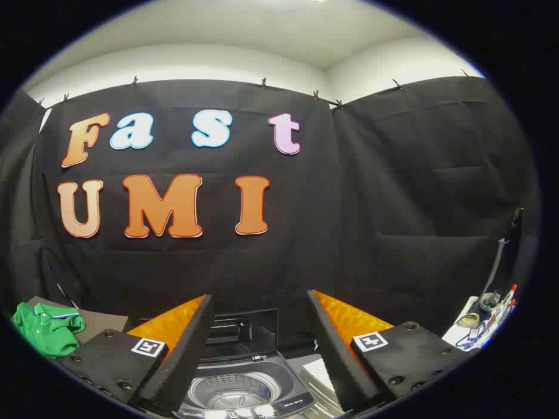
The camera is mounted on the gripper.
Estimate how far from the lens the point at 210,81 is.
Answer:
approx. 91.3 cm
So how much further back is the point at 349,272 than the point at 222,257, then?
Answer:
approx. 17.4 cm
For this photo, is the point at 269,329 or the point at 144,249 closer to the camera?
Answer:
the point at 269,329
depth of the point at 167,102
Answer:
approx. 80.7 cm
